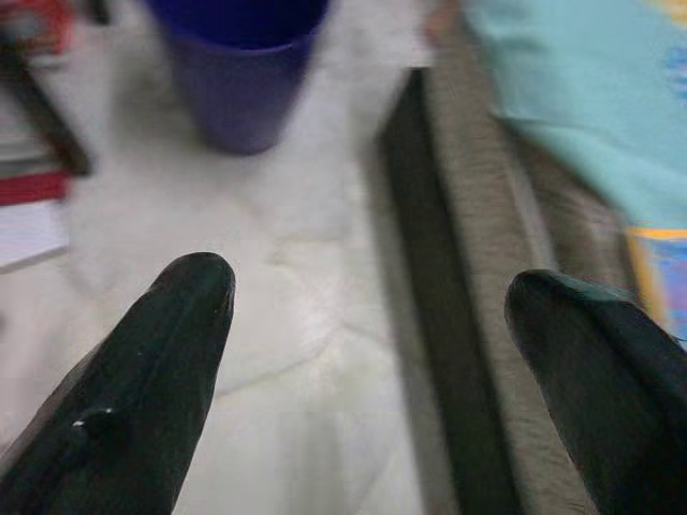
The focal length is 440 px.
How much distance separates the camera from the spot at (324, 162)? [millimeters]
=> The depth is 869 mm.
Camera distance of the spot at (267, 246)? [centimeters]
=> Roughly 78.9 cm.
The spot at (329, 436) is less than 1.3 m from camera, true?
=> yep
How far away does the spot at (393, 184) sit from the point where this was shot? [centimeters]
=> It's about 83.6 cm away.
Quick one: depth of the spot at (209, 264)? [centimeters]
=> About 9.1 cm.
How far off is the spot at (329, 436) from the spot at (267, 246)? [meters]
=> ~0.340 m
